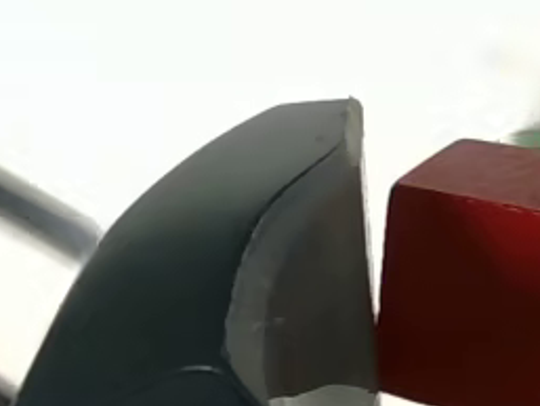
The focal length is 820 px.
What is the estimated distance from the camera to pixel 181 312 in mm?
82

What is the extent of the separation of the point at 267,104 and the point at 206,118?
2.3 centimetres

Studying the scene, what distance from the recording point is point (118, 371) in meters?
0.077

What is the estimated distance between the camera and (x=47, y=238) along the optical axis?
12.68 inches

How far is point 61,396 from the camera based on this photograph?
76 millimetres

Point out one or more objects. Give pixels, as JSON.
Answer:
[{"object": "red cube", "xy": [496, 278]}]

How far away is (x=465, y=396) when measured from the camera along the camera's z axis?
0.384ft

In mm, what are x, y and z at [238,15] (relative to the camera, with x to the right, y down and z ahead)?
(-10, -64, 283)

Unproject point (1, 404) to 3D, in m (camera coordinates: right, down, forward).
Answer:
(-0.107, 0.081, 0.343)

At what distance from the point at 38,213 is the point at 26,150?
24 millimetres

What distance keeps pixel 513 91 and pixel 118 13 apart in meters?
0.140

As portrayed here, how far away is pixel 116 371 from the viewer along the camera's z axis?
0.077 m

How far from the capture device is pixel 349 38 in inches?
10.74

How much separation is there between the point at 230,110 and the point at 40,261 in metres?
0.098

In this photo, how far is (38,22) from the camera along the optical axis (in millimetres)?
305
